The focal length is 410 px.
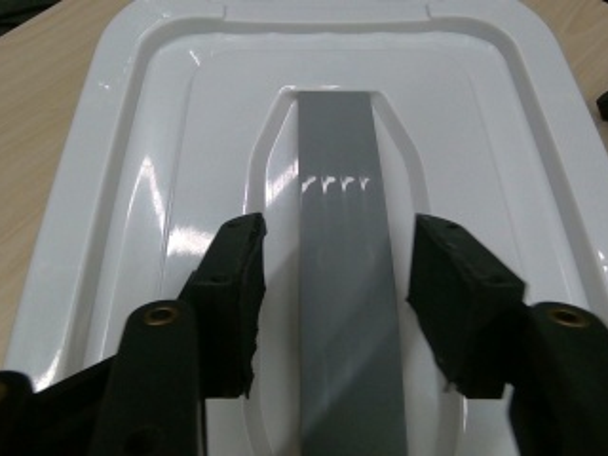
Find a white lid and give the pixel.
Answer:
(187,143)

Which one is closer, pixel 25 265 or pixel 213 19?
pixel 213 19

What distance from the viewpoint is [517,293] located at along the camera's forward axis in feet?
0.234

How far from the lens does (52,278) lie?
10.8cm

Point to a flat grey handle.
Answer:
[333, 162]

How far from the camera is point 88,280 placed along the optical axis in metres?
0.116

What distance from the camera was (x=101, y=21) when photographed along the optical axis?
0.346 m

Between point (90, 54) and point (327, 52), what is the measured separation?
0.809 ft

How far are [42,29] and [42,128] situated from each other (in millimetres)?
106

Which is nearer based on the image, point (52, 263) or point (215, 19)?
point (52, 263)

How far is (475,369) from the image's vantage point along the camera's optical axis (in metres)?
0.078

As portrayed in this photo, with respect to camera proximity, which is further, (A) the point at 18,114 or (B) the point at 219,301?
(A) the point at 18,114

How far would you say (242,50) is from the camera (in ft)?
0.578

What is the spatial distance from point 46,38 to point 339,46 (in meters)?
0.287

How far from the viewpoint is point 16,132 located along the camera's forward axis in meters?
0.296

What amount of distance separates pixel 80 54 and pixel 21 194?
5.11 inches

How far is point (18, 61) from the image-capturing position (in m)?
0.325

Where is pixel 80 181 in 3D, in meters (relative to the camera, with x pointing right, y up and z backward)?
(-0.069, 0.014, -0.126)

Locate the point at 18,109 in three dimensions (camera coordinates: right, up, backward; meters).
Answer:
(-0.213, 0.088, -0.304)
